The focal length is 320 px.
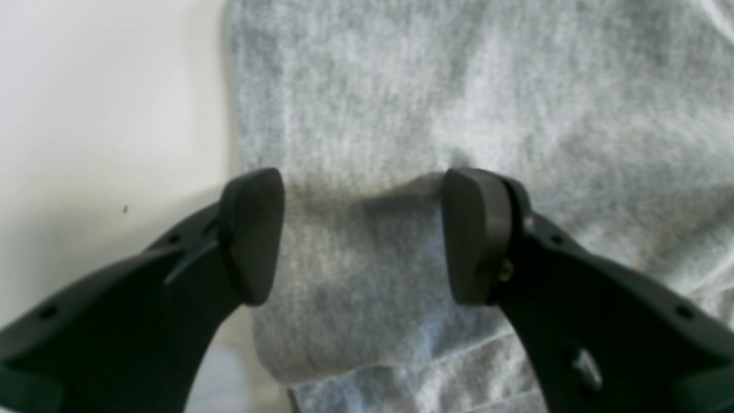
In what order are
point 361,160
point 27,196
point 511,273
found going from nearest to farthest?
point 511,273, point 361,160, point 27,196

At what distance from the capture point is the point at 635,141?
0.12m

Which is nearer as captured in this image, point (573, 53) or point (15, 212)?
point (573, 53)

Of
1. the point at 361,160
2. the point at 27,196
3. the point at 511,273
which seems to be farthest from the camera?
the point at 27,196

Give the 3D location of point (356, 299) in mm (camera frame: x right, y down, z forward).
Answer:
(-4, 34, 118)

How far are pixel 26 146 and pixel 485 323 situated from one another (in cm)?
21.0

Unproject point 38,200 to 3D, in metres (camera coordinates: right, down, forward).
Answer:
(-0.151, -0.003, 0.147)

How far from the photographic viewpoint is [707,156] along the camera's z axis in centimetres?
11.8

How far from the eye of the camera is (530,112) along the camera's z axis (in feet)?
0.41

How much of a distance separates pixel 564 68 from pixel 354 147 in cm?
8.8

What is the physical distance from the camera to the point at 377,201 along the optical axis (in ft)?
0.38

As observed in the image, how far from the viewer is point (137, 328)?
0.06 meters

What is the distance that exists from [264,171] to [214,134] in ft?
0.16

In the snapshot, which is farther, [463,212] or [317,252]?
[317,252]

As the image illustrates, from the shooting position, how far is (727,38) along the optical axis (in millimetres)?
115

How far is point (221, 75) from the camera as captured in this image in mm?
126

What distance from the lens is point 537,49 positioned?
12.2 cm

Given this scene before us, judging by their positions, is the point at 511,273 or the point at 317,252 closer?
the point at 511,273

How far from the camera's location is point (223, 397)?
152 mm

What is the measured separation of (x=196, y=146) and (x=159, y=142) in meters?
0.02

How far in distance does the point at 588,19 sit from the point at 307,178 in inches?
4.77

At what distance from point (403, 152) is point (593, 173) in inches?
2.95

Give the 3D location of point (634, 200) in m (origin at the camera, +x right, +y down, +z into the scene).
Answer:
(0.103, -0.002, 0.121)
